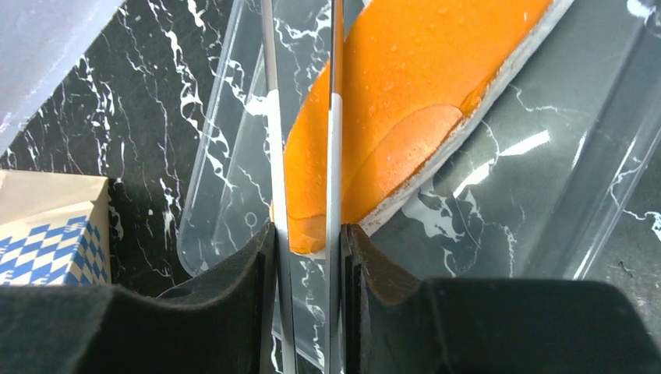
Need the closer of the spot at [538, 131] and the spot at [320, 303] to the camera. The spot at [538, 131].
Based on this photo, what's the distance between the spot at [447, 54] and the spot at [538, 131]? 0.066 m.
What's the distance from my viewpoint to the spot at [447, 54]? 0.140 m.
